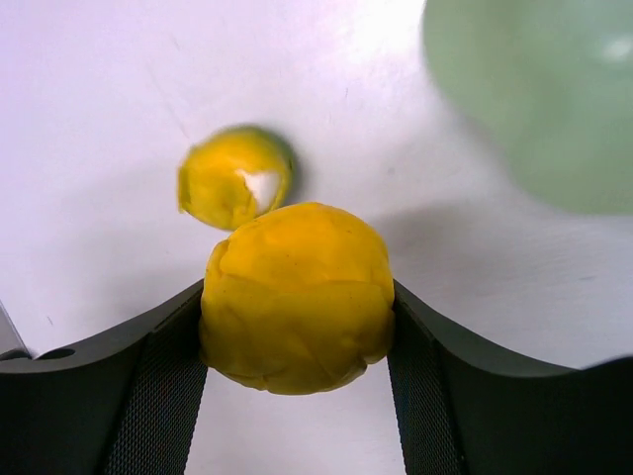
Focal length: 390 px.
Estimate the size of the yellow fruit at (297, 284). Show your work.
True size ~ 5.7 cm
Edges: (293, 394), (301, 203)
Size in the image = sqrt((301 - 293)**2 + (394 - 203)**2) = 191 px
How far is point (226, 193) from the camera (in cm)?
25.5
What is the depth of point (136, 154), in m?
0.33
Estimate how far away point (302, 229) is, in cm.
11.6
